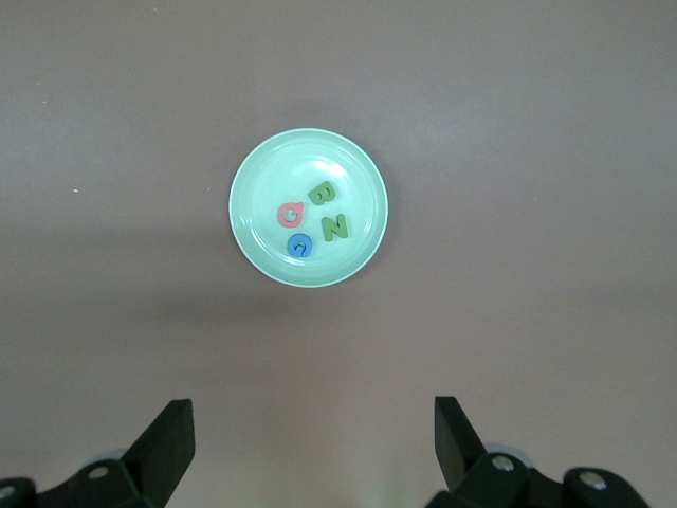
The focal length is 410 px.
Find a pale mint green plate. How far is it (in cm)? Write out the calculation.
Position in the image: (311, 242)
Opposite edges: (308, 128), (308, 287)
Apparent size = 287 - 128 = 159 px
Real size: about 19.7 cm
Distance from the camera = focal length * real size / apparent size = 410 * 19.7 / 159 = 50.8 cm
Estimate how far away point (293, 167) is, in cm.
51.7
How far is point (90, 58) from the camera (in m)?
0.494
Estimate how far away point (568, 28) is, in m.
0.495
